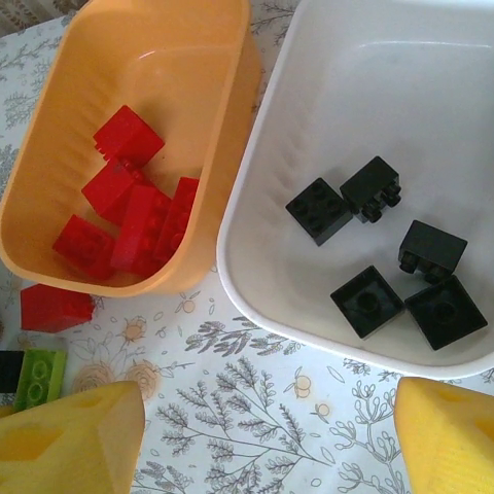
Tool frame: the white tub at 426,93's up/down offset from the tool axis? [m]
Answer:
0.051 m up
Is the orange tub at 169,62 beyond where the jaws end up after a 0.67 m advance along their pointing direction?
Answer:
no
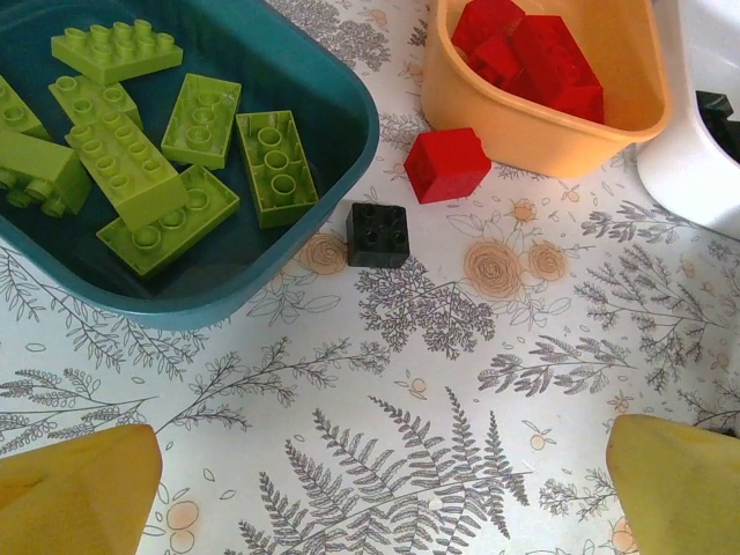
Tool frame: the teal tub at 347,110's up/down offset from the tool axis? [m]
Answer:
0.048 m up
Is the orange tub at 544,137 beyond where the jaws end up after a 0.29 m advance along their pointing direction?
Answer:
no
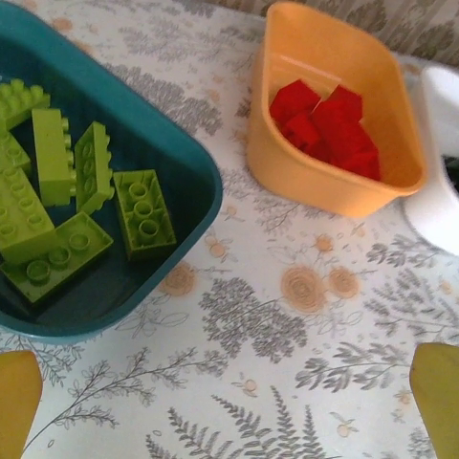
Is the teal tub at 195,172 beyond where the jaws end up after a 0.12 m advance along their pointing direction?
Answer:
yes
